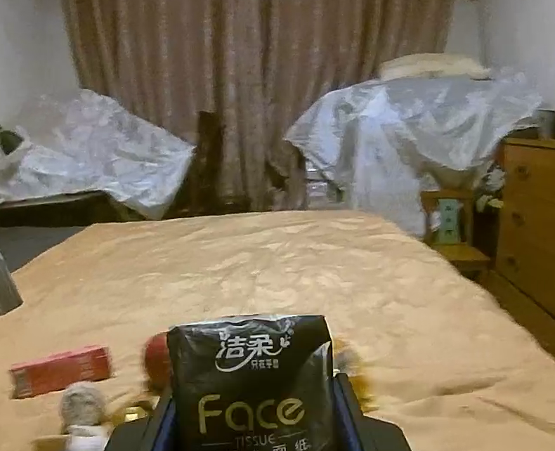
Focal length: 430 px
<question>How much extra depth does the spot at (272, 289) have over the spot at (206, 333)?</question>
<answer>The gap is 0.726 meters.</answer>
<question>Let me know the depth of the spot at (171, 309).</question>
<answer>I'd estimate 0.748 meters.</answer>
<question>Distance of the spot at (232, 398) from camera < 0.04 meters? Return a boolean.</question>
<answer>false</answer>
